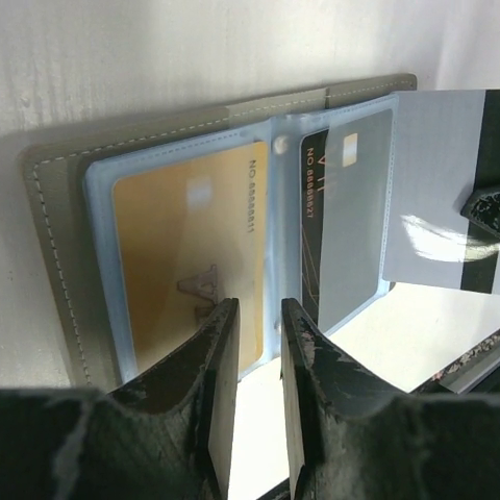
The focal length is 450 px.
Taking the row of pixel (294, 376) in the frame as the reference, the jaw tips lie above it.
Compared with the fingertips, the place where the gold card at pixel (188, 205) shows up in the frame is higher.
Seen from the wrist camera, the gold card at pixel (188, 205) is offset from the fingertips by 2 cm to the left.
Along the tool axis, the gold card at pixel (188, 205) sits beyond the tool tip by 1 cm.
